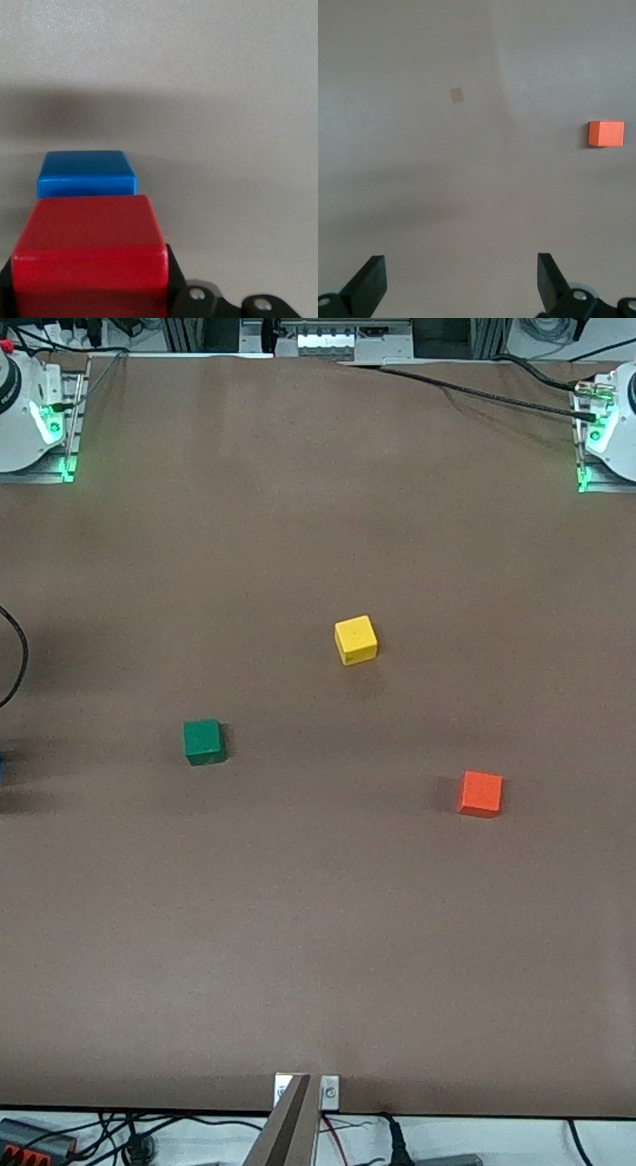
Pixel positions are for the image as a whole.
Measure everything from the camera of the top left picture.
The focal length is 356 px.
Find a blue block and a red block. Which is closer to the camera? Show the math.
Blue block: at (87, 174), depth ≈ 18.0 cm
Red block: at (90, 277), depth ≈ 11.9 cm
Comparison: 11.9 < 18.0
Closer: red block
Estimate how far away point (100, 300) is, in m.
0.121
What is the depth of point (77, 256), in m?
0.119
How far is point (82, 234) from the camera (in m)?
0.130
